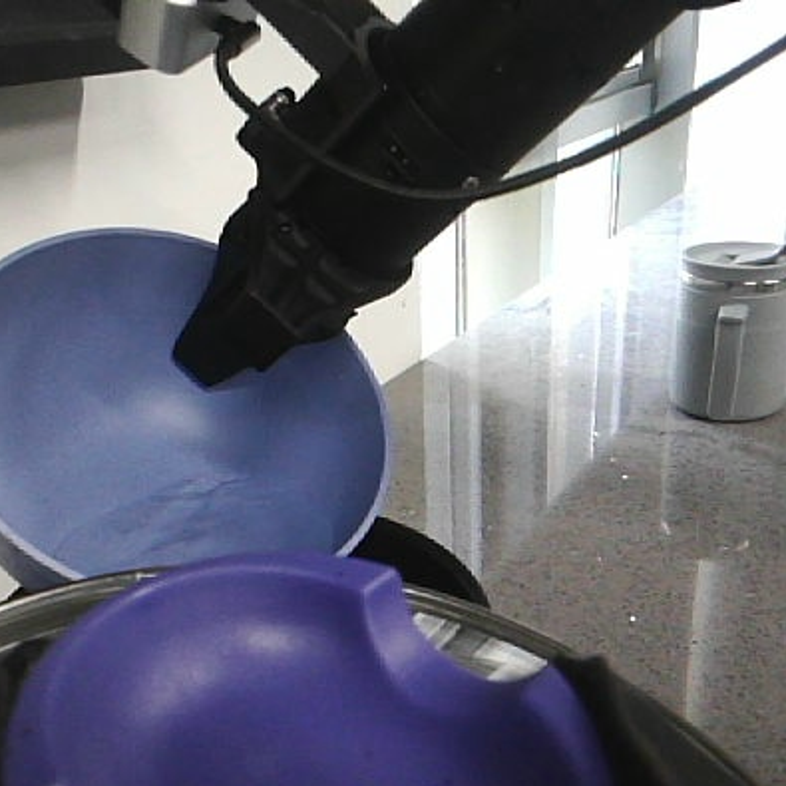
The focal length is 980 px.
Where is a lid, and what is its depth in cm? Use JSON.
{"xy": [251, 765], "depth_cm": 8.4}
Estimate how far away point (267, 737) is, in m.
0.09
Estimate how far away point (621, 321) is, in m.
1.01
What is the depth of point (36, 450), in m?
0.34
